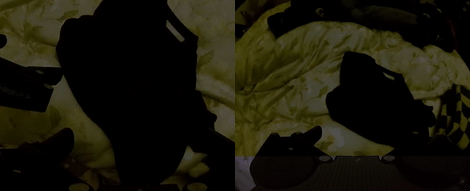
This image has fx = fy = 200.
Q1. Which is nearer in depth, point (227, 94) or point (27, 2)?
A1. Point (227, 94)

Q2. Which is nearer in depth, point (228, 76) or point (168, 4)?
A2. Point (228, 76)

Q3. Checking: how far is point (95, 170) from my camera right now?
A3. 35.1cm

